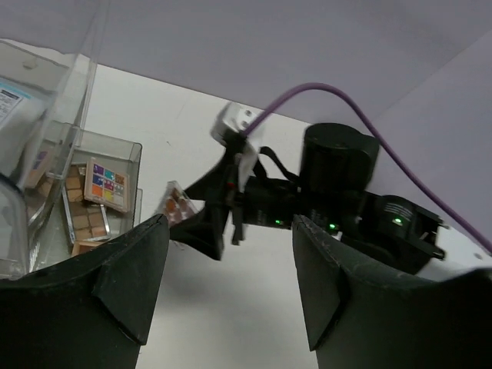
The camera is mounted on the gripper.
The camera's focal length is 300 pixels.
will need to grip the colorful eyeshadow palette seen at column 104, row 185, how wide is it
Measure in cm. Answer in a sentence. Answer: I'd estimate 6.9 cm.
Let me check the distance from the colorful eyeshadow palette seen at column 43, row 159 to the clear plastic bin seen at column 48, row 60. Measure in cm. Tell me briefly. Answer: Estimated: 14.4 cm.
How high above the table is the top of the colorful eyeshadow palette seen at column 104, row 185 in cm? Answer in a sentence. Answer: Its top is 4.8 cm up.
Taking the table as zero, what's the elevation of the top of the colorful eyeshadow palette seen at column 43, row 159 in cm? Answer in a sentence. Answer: It reaches 15.5 cm.
